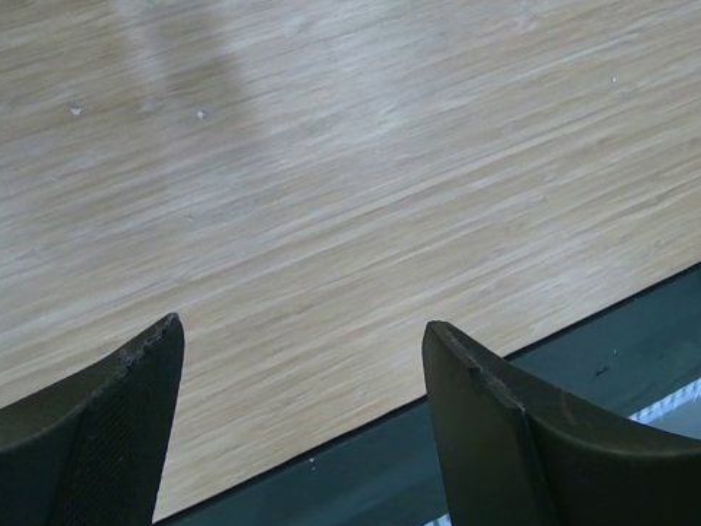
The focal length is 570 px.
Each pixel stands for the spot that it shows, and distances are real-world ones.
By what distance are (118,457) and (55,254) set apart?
149 mm

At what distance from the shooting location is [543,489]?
0.250 ft

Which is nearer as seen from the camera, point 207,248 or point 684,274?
point 207,248

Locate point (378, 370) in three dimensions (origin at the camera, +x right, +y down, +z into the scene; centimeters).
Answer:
(1.5, 5.9, 31.4)

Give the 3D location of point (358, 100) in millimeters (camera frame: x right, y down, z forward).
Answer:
(3, -69, 241)

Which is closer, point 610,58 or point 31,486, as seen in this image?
point 31,486

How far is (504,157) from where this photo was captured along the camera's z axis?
0.285 metres

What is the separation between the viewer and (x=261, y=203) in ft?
0.798

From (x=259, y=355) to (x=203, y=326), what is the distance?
0.034 meters

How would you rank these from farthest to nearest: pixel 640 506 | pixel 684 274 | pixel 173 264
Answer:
pixel 684 274 > pixel 173 264 > pixel 640 506

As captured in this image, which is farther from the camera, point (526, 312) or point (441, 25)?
point (526, 312)

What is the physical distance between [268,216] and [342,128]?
5.0 centimetres

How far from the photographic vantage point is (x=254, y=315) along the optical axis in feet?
0.872

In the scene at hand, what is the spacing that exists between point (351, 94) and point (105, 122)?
3.89 inches

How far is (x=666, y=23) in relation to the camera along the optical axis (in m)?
0.289

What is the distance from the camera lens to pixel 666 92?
30.9cm

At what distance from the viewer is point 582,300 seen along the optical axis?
1.175 feet

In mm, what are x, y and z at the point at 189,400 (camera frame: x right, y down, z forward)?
(-78, 67, 272)

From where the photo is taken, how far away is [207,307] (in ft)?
0.835

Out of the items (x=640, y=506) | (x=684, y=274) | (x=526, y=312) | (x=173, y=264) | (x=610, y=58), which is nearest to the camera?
(x=640, y=506)

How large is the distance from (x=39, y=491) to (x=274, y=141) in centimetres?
18.4

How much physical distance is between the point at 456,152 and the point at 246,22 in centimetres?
11.6

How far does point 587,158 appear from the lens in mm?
308
